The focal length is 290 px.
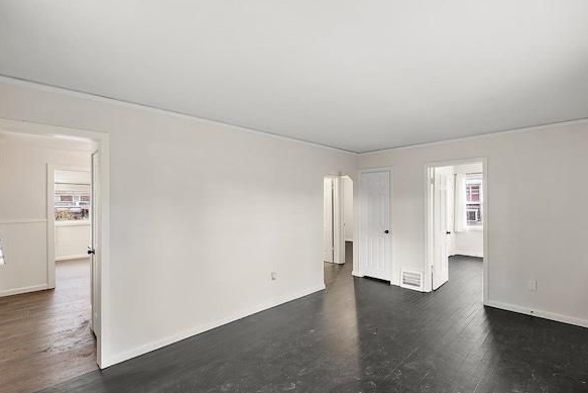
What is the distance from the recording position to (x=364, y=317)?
3.72 m

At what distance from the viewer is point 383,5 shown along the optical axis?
1451 mm

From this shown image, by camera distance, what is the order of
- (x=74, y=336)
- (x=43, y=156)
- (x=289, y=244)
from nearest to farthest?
(x=74, y=336)
(x=289, y=244)
(x=43, y=156)

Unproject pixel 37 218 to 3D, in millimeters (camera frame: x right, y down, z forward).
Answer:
(-4422, 392, 5162)

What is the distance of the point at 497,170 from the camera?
13.3 ft

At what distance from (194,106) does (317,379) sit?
2.84 m

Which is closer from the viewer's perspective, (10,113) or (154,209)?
(10,113)

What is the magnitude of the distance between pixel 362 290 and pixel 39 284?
219 inches

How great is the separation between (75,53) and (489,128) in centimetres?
452

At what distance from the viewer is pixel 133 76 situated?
2.33 m

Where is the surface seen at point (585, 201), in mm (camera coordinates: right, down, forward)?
(3553, 64, 3379)

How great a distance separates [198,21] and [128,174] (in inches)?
72.8

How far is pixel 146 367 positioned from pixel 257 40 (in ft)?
9.58

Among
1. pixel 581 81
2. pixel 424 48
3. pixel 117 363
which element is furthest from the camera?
pixel 117 363

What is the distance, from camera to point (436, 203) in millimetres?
4891

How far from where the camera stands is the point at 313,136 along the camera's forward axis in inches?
172

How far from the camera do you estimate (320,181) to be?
499cm

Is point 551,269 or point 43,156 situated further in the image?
point 43,156

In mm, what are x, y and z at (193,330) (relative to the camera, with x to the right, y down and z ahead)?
(-1152, 1544, 3323)

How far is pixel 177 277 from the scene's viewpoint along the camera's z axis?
10.6 ft

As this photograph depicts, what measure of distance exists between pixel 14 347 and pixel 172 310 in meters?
1.66

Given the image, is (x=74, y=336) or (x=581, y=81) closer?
(x=581, y=81)

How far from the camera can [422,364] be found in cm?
262
